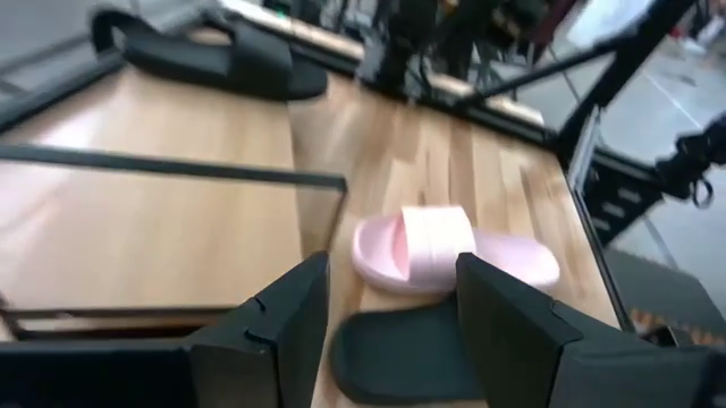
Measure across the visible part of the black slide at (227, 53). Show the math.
True span ≈ 36.3 cm
Endpoints: (91, 25), (325, 74)
Span in the image = √((325 − 91)² + (74 − 25)²) = 239 px
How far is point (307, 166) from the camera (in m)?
0.492
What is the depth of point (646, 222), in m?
2.433
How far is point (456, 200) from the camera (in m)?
0.532
